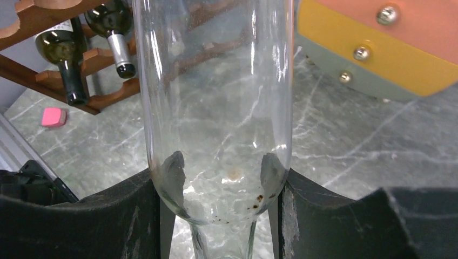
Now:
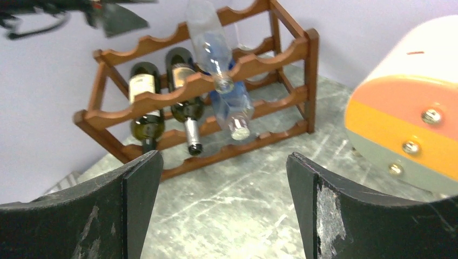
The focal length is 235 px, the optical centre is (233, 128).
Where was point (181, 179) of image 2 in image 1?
[125, 104]
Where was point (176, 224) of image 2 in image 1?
[127, 150]
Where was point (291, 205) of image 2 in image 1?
[242, 120]
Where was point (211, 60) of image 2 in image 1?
out of view
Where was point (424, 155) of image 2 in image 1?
[373, 60]
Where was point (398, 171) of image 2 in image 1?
[348, 78]
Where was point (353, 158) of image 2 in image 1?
[306, 67]
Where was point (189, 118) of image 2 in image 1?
[112, 32]
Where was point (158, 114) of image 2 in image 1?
[71, 29]
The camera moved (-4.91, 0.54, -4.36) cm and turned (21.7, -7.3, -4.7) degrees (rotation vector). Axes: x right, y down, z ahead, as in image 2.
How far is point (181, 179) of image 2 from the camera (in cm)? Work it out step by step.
In image 1: (125, 104)
Lens distortion: small
Without the rotation = (125, 104) rotated by (-21.7, 7.3, 4.7) degrees = (156, 186)
Disparity in x = 156 - 181 = -25 px
Pixels from centre = 156 - 233 = -77 px
Depth = (focal length * move right - pixels from centre * move ahead) / disparity = (235 * (-4.91) - (-77) * (-4.36)) / (-25) = (-1153.85 - 335.72) / (-25) = -1489.57 / (-25) = 59.6 cm
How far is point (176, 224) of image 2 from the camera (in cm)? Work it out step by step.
In image 1: (127, 150)
Lens distortion: small
Without the rotation = (127, 150) rotated by (-21.7, 7.3, 4.7) degrees = (147, 236)
Disparity in x = 147 - 176 = -29 px
Pixels from centre = 147 - 233 = -86 px
Depth = (focal length * move right - pixels from centre * move ahead) / disparity = (235 * (-4.91) - (-86) * (-4.36)) / (-29) = (-1153.85 - 374.96) / (-29) = -1528.81 / (-29) = 52.7 cm
